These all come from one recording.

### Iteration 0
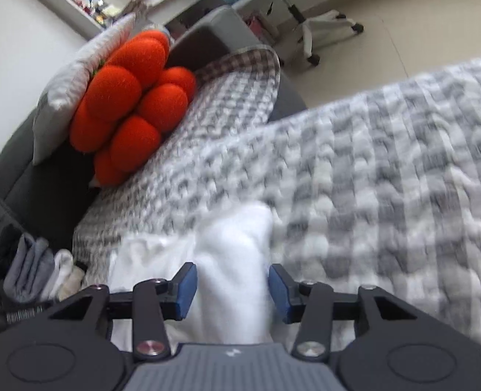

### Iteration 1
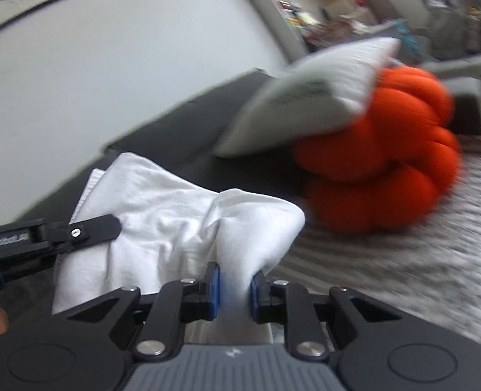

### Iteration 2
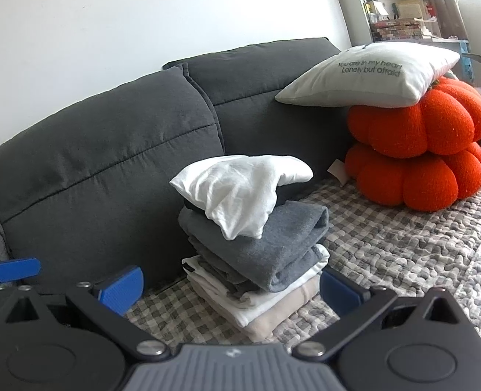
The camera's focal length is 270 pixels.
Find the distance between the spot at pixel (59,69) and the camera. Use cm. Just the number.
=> 60
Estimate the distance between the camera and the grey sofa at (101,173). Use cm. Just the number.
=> 52
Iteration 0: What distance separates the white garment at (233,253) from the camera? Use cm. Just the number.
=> 14
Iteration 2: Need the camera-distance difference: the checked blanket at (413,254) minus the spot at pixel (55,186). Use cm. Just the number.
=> -10
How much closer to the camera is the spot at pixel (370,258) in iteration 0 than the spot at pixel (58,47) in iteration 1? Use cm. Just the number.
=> 51
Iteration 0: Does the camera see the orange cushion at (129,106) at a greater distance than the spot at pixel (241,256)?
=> Yep.
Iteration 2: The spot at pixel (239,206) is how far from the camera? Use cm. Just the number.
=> 34
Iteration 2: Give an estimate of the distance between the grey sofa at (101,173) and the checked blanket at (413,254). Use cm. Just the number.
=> 62
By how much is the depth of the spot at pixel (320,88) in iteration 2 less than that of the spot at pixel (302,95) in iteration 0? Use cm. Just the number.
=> 57
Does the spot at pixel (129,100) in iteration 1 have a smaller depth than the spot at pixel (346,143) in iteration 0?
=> Nope.
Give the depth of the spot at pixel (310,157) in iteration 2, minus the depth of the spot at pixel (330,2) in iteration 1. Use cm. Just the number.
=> -81
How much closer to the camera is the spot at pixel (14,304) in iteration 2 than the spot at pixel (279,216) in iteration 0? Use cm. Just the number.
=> 15
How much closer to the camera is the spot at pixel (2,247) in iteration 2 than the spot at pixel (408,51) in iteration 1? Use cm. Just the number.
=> 79
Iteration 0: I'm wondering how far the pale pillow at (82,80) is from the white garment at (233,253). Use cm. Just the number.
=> 59
